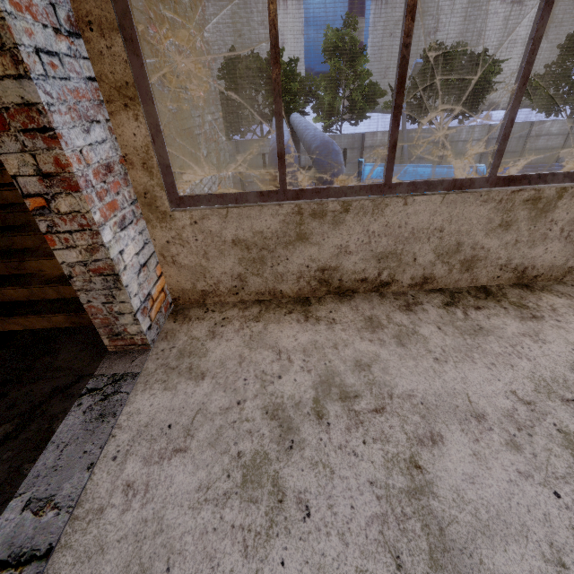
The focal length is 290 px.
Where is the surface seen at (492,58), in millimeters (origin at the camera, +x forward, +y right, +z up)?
(20688, 14837, 16453)

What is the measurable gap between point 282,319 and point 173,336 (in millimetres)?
819

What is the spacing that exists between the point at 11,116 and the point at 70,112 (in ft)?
0.74

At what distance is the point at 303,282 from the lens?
2.36 m

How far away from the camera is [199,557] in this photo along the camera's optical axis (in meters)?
1.09

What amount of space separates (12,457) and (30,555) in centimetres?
53

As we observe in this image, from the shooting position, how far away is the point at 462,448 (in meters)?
1.36

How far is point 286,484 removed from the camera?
1.27 metres

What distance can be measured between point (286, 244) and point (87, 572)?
6.29 ft

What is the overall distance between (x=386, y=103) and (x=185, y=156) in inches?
1097

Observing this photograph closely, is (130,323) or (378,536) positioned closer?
(378,536)

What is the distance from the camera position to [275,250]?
86.4 inches

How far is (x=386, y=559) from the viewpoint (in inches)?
41.5

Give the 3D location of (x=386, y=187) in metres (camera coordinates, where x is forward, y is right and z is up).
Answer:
(1.97, 0.68, 0.68)

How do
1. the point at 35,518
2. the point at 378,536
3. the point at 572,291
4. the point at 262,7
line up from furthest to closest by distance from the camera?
the point at 262,7
the point at 572,291
the point at 35,518
the point at 378,536

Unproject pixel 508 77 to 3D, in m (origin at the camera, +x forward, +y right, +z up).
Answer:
(68.94, 53.10, 50.30)

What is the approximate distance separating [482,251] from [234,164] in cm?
2079

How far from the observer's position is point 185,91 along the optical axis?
3.13m

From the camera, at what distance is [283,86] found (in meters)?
20.4

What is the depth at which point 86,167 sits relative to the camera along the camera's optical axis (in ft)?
4.78

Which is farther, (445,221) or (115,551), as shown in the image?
(445,221)

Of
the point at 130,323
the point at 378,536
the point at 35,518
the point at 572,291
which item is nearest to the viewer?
the point at 378,536

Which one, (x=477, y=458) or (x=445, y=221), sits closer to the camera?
(x=477, y=458)
